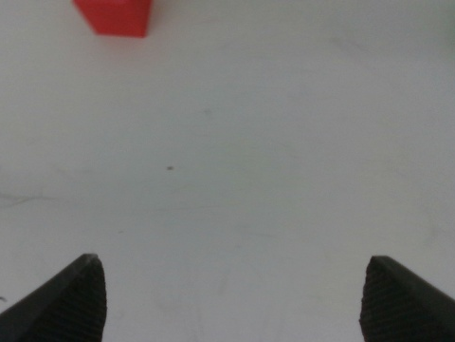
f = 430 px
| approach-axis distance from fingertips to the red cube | 0.303 m |
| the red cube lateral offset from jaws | left: 0.090 m |
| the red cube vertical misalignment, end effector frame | up: 0.070 m |
